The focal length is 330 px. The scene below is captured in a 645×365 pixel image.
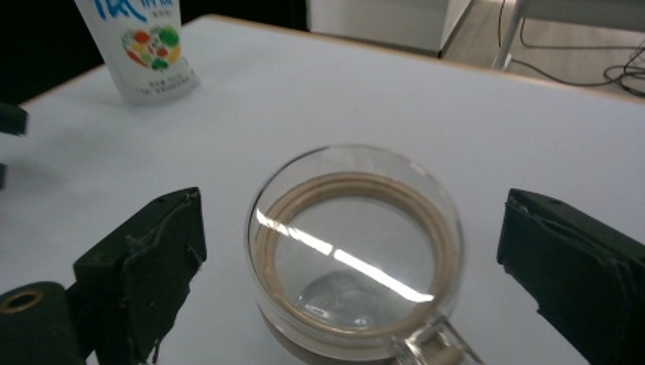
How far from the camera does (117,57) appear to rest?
33.0cm

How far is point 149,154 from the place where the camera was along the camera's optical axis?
314mm

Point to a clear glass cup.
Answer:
(355, 251)

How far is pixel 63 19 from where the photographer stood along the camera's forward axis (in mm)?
664

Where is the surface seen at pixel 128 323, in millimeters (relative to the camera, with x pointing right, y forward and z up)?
(-37, 62, -27)

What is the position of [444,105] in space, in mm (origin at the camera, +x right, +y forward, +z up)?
(127, 341, 79)

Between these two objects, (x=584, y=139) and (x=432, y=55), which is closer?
(x=584, y=139)

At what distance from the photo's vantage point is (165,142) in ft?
1.07

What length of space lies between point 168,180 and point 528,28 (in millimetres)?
2340

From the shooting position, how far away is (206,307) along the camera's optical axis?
0.21 meters

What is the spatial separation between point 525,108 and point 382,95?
143mm

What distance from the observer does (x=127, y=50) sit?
12.82 inches

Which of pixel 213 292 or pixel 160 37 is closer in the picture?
pixel 213 292

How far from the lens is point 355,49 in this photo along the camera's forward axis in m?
0.44

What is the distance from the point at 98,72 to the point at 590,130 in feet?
1.87

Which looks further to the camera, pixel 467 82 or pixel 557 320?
pixel 467 82

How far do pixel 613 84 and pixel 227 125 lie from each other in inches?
74.91

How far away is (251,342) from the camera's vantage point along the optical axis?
0.19m
